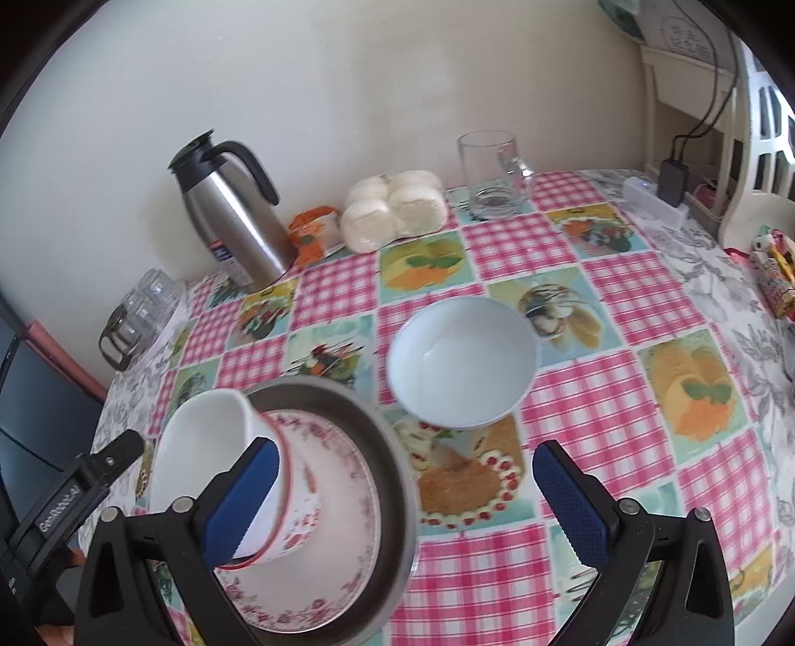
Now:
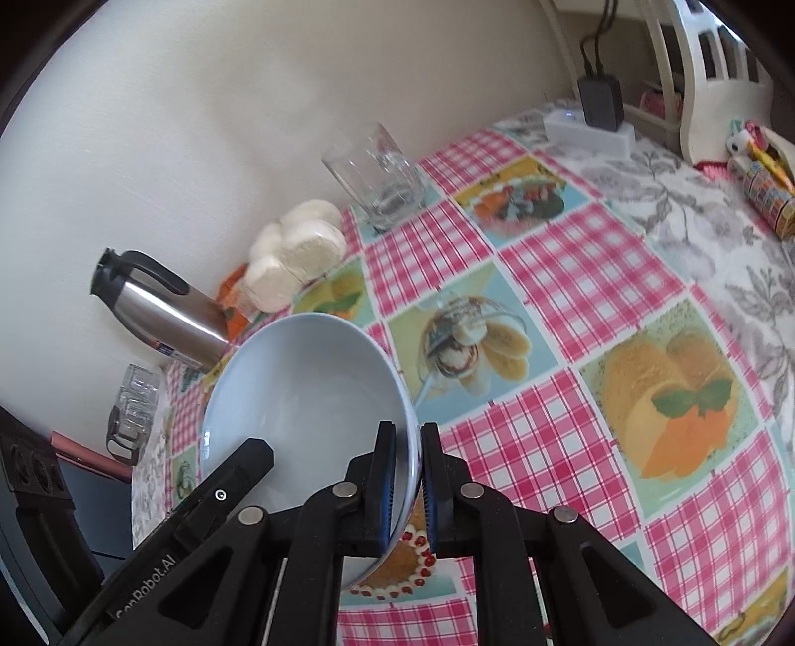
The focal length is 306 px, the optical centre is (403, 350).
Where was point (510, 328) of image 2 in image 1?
[589, 314]
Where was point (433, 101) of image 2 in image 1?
[538, 134]
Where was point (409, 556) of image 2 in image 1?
[491, 480]
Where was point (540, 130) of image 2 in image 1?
[617, 188]
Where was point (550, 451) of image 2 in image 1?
[615, 402]
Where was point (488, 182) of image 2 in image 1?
[574, 212]
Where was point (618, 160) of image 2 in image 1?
[671, 229]
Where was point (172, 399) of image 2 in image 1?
[192, 313]
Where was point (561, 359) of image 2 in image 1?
[624, 342]
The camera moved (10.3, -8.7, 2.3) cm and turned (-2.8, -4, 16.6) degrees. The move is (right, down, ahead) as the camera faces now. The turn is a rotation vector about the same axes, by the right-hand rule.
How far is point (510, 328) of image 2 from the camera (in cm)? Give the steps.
Same point in image 1: (589, 314)
Lens distortion: too large to triangulate
Depth ≈ 22.4 cm
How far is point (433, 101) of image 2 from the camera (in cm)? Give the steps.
Same point in image 1: (538, 134)
Lens distortion: too large to triangulate
Depth ≈ 35.5 cm
